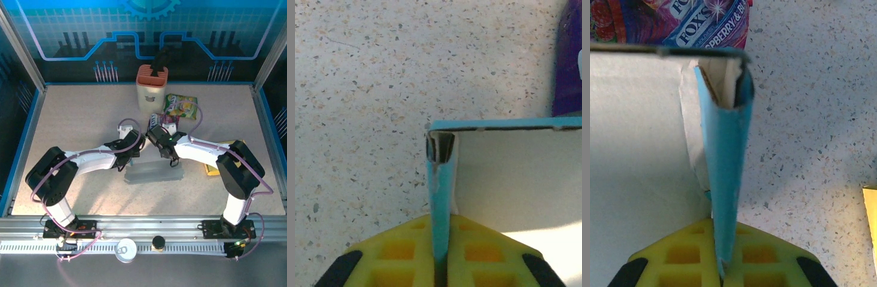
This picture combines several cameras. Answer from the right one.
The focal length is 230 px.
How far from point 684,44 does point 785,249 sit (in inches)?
4.41

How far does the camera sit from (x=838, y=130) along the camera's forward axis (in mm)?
188

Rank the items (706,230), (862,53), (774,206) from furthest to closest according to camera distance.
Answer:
(862,53), (774,206), (706,230)

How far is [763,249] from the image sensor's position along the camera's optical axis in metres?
0.071

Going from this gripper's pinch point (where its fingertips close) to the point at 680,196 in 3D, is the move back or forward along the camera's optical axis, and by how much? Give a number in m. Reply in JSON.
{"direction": "forward", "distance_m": 0.030}

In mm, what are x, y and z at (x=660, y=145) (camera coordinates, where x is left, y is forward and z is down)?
(39, 123, 1)

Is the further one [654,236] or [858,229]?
[858,229]

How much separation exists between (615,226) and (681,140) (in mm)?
57

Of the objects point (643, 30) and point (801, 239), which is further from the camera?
point (801, 239)

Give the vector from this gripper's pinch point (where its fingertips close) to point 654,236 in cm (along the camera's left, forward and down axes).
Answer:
(3.7, 2.9, 1.4)

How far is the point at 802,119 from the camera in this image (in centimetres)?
17.9

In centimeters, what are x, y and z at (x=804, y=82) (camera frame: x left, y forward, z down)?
(-5.4, 18.5, -4.7)

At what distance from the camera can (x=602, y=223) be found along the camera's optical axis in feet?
0.387

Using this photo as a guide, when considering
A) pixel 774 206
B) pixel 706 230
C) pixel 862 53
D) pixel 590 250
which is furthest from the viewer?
pixel 862 53

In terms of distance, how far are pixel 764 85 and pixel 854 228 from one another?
0.126m

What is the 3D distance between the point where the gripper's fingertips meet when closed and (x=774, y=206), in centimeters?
7.7

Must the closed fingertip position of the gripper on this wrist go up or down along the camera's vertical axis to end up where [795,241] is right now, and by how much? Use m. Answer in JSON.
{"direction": "down", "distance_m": 0.032}

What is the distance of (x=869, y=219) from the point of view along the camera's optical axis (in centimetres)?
17.7

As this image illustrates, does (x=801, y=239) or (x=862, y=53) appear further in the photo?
(x=862, y=53)

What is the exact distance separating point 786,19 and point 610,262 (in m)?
0.206

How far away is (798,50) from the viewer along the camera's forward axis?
7.38 inches

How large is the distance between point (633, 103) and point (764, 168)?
0.094m

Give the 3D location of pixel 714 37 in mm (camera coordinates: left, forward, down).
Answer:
(11, 129, -59)

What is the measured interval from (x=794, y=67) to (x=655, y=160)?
0.418 feet

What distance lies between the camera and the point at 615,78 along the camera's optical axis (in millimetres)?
120

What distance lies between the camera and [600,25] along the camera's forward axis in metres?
0.118

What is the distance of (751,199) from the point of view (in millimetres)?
157
